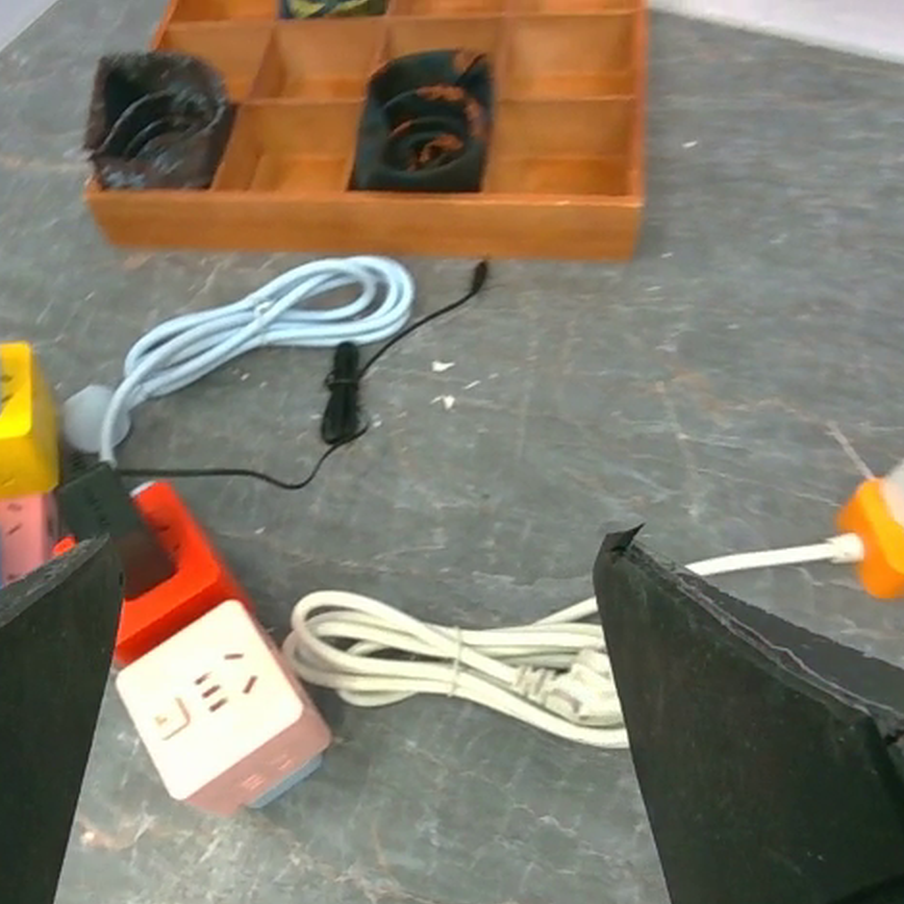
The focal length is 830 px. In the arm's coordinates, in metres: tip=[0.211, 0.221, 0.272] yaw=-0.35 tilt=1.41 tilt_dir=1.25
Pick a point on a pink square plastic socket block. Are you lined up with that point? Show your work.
Pink square plastic socket block: pixel (220, 708)
Where the gripper would land, going straight down: (453, 789)
Offset right in the picture: about -0.084 m
Offset up in the picture: about 0.018 m
Picture right, in the arm's axes = (cos(yaw), sin(yaw)) = (cos(-0.35), sin(-0.35)) = (0.939, -0.343)
Picture up, in the arm's axes = (-sin(yaw), cos(yaw)) = (0.343, 0.939)
Move = offset right * picture right + offset up * picture up = -0.084 * (0.939, -0.343) + 0.018 * (0.343, 0.939) = (-0.073, 0.046) m
Target = tip + move = (0.211, 0.221) + (-0.073, 0.046) = (0.138, 0.267) m
Distance to move = sqrt((-0.073)^2 + 0.046^2) = 0.086 m
Lined up (within 0.02 m)? 0.086 >= 0.02, so no
